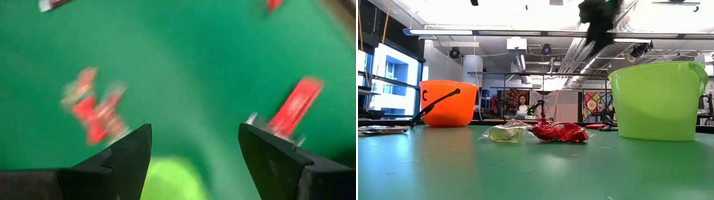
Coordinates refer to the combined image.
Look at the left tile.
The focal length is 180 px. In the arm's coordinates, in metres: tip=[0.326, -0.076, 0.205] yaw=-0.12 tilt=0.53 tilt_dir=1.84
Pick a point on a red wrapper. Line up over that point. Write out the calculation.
Red wrapper: pixel (294, 105)
Where the gripper would land: (214, 126)
Offset right in the picture ≈ 0.125 m
Offset up in the picture ≈ 0.032 m
Picture right, in the arm's axes = (cos(yaw), sin(yaw)) = (cos(-0.12), sin(-0.12)) = (0.993, -0.120)
Picture up, in the arm's axes = (-sin(yaw), cos(yaw)) = (0.120, 0.993)
Move = offset right · picture right + offset up · picture up = 0.125 · (0.993, -0.120) + 0.032 · (0.120, 0.993) = (0.128, 0.017) m
Target = tip + move = (0.326, -0.076) + (0.128, 0.017) = (0.454, -0.059) m
Length of the move = √(0.128² + 0.017²) = 0.129 m
Lined up before the move (within 0.02 m)? 0.129 ≥ 0.02, so no
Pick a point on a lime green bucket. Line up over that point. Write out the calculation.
Lime green bucket: pixel (166, 181)
Where the gripper would land: (214, 126)
Offset right in the picture ≈ -0.085 m
Offset up in the picture ≈ -0.097 m
Picture right, in the arm's axes = (cos(yaw), sin(yaw)) = (cos(-0.12), sin(-0.12)) = (0.993, -0.120)
Picture up, in the arm's axes = (-sin(yaw), cos(yaw)) = (0.120, 0.993)
Move = offset right · picture right + offset up · picture up = -0.085 · (0.993, -0.120) + (-0.097) · (0.120, 0.993) = (-0.096, -0.086) m
Target = tip + move = (0.326, -0.076) + (-0.096, -0.086) = (0.230, -0.162) m
Length of the move = √((-0.096)² + (-0.086)²) = 0.129 m
Lined up before the move (within 0.02 m)? 0.129 ≥ 0.02, so no
